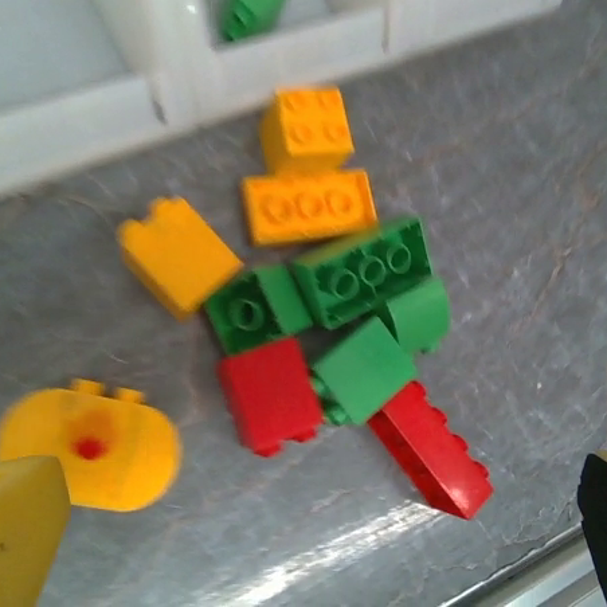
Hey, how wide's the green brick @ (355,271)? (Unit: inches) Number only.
1.4
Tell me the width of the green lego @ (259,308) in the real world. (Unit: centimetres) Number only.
4.1
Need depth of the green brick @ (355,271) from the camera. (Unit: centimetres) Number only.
24.6
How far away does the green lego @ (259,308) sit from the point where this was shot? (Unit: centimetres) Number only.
22.8
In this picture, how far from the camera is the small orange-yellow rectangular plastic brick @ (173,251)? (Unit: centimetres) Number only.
21.4
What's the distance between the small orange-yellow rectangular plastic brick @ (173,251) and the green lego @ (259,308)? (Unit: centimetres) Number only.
4.3
